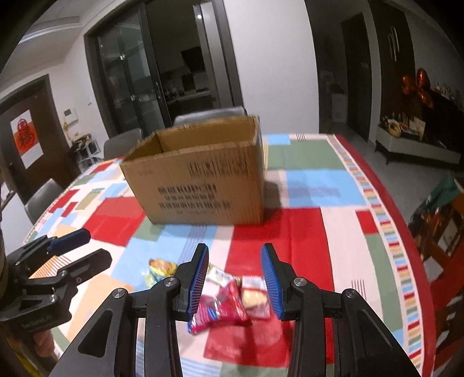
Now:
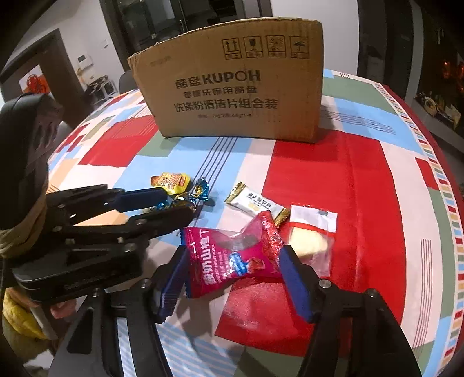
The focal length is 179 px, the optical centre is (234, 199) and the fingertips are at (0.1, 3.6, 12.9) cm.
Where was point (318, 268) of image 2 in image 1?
[261, 312]
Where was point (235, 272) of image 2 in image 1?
[212, 318]
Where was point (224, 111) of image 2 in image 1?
[194, 209]
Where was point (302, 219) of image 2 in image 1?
[249, 284]
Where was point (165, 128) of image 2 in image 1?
[153, 218]
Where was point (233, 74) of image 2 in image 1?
[197, 186]
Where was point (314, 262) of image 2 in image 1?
[258, 309]
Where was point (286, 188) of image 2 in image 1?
[240, 263]
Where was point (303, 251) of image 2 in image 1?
[251, 304]
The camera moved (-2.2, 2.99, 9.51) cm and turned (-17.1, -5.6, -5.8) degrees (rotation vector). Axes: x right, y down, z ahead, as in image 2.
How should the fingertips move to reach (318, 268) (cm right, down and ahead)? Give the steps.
In image 1: (261, 312)
Lens distortion: too large to triangulate
Estimated depth ≈ 11.6 cm
Right of the camera ≈ 6.2 cm
Down from the camera ≈ 5.1 cm
Offset = (right, down, depth) − fingertips = (6.2, 5.1, 11.6) − (0.1, 3.6, 12.9) = (6.1, 1.5, -1.3) cm
If I closed now, would that point be between the fingertips? no
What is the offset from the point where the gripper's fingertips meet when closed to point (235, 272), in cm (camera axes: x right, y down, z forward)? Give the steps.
In image 1: (212, 318)
Lens distortion: too large to triangulate
Estimated depth ≈ 11.4 cm
Right of the camera ≈ 0.0 cm
Down from the camera ≈ 4.9 cm
Offset = (right, down, depth) − fingertips = (0.0, 4.9, 11.4) − (0.1, 3.6, 12.9) = (-0.1, 1.3, -1.5) cm
If I closed now, would that point be between the fingertips? yes
